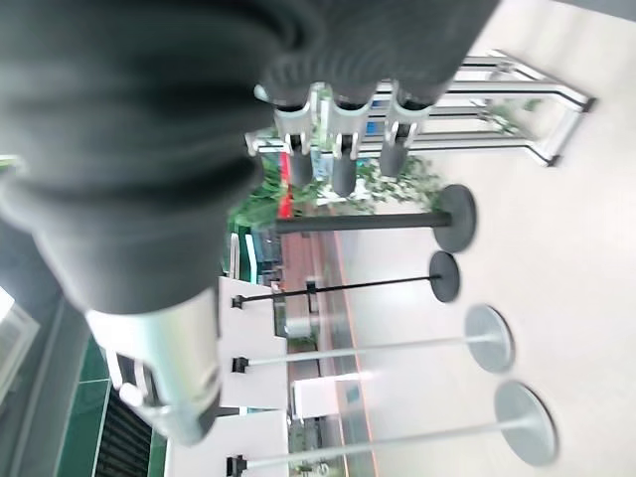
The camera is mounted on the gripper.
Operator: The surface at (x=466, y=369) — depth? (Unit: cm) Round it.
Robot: 135 centimeters, roughly.
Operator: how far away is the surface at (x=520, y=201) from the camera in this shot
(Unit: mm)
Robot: That's 995 millimeters.
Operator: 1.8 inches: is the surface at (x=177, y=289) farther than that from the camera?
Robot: yes
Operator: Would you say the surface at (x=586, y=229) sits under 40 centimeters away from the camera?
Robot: no
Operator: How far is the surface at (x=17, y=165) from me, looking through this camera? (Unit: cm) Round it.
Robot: I'd say 6 centimeters.
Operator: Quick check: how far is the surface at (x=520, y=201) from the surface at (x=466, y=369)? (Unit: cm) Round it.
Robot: Approximately 75 centimeters.
